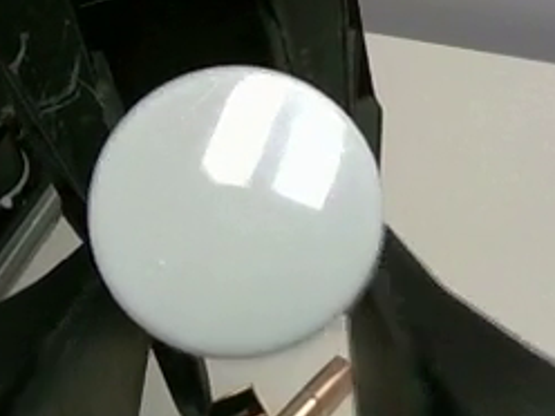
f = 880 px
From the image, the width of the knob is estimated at 31 millimeters.
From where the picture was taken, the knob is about 89 millimeters away.
